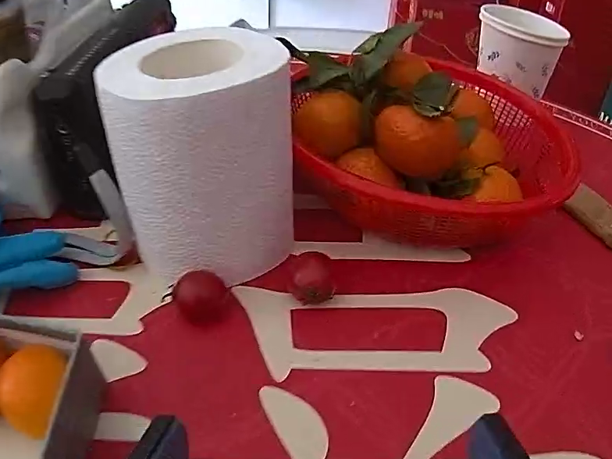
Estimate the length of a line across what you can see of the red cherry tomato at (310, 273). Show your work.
Actual size ≈ 2.2 cm
Opposite edges: (307, 252), (315, 304)
Size in the image = √((315 − 307)² + (304 − 252)²) = 53 px
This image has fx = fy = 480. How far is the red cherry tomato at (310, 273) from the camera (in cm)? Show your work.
Distance from the camera = focal length × actual size ÷ size in the image = 480 × 2.2 ÷ 53 = 19.9 cm
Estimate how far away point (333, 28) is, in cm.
137.5
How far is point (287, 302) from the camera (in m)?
0.21
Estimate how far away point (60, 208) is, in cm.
24.3
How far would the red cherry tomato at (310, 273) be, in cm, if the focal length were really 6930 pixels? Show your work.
Distance from the camera = focal length × actual size ÷ size in the image = 6930 × 2.2 ÷ 53 = 287.7 cm
